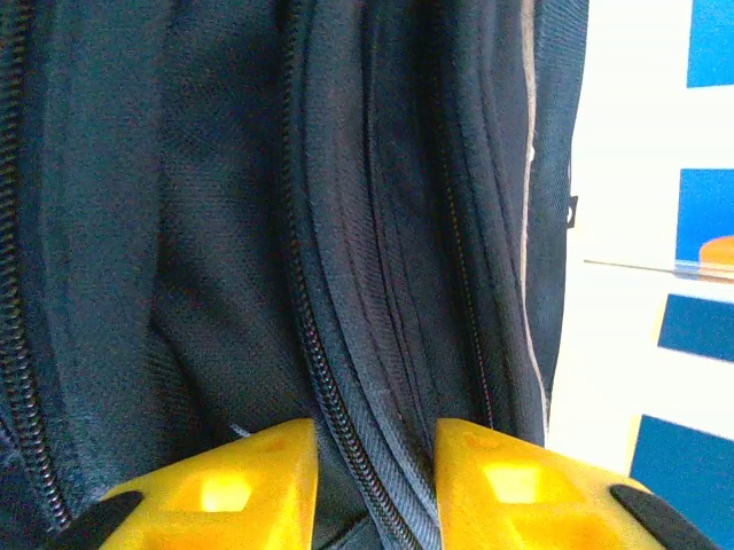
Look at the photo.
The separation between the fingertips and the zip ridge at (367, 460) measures 0.005 metres.
